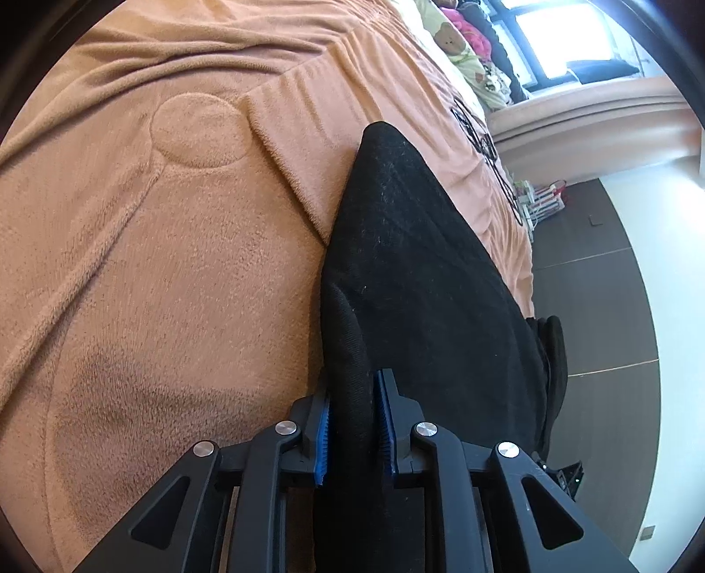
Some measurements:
Which of the spot at column 454, row 362 and the spot at column 205, row 349 is the camera farther from? Answer: The spot at column 454, row 362, by depth.
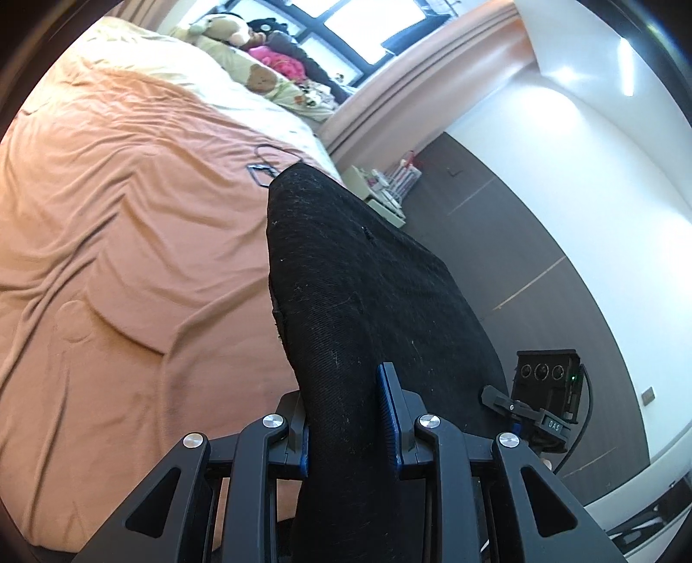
Which of the spot at column 294, row 281 and the spot at column 363, row 86 is the camera farther from? Answer: The spot at column 363, row 86, by depth.
